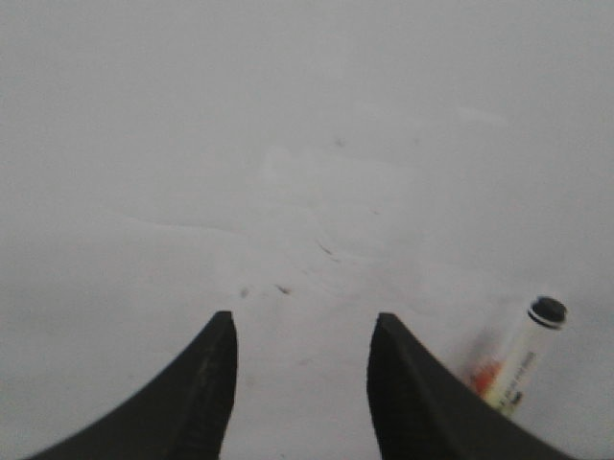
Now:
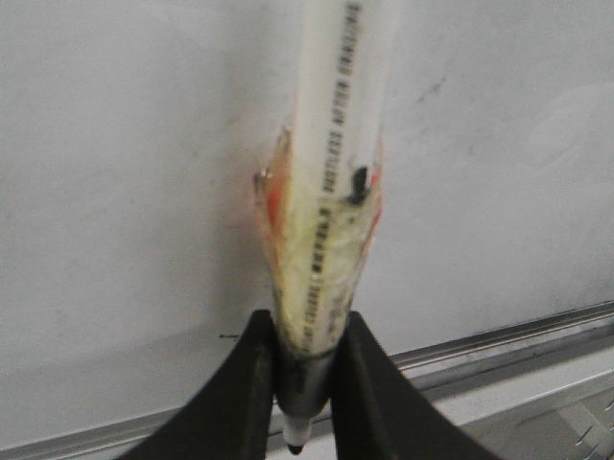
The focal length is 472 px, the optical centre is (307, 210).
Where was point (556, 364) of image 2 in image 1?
out of view
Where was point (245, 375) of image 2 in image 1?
on the gripper
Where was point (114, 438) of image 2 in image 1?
out of view
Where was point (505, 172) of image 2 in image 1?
[577, 387]
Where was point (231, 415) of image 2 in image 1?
on the gripper
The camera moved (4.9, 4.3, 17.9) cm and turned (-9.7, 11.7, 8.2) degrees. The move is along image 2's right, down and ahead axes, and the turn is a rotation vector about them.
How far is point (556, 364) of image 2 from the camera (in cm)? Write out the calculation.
In image 1: out of view, so can't triangulate
Depth by eye ≈ 24.9 cm
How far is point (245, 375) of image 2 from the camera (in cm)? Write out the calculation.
In image 1: it moves with the camera, so can't triangulate
Depth by eye ≈ 8.2 cm
